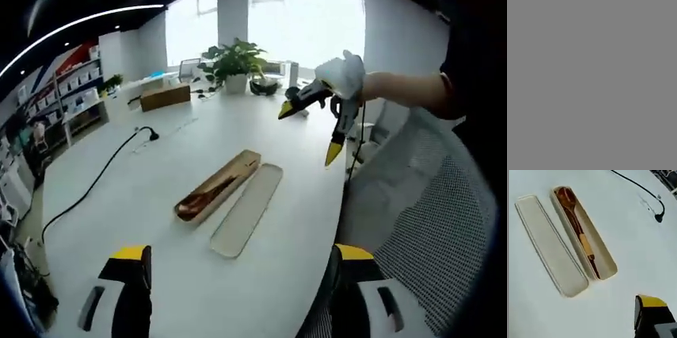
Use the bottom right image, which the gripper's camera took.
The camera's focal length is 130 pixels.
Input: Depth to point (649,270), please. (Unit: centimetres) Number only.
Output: 32.1
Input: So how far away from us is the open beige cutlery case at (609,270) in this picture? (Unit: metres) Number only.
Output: 0.244
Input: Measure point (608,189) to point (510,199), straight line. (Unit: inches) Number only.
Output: 12.5
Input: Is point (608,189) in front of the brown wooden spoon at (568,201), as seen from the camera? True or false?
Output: False
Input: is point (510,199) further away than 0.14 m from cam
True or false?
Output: True
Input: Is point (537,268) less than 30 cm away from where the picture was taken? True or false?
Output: True
